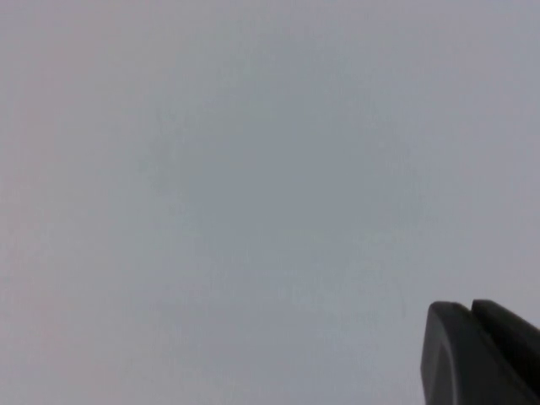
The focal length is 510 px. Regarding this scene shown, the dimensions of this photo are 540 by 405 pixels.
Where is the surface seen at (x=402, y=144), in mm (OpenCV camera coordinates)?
(85, -41, 335)

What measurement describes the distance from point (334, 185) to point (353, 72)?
0.074m

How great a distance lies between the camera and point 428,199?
0.335 meters

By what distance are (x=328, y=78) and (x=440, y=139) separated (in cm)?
8.3

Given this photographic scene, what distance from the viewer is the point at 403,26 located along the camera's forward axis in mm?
333

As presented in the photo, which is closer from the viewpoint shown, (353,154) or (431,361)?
(431,361)

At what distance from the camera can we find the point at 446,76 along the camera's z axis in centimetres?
33.3

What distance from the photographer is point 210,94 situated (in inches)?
13.34

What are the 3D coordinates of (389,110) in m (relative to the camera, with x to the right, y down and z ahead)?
(0.076, -0.063, 0.335)

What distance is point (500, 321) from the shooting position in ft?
0.329

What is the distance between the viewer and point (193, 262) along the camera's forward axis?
34.4cm

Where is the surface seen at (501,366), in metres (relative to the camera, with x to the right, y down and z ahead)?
(0.037, 0.026, 0.084)

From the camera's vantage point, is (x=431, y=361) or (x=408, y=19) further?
(x=408, y=19)

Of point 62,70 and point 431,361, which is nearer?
point 431,361

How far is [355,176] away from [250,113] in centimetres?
8.1

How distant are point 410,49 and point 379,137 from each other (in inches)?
2.36

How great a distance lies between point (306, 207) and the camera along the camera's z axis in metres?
0.339

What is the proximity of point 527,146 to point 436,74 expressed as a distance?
74mm

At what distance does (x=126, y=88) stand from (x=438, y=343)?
288 millimetres

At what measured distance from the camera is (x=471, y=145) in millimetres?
333

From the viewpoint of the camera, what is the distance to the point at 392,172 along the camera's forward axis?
33.5 cm
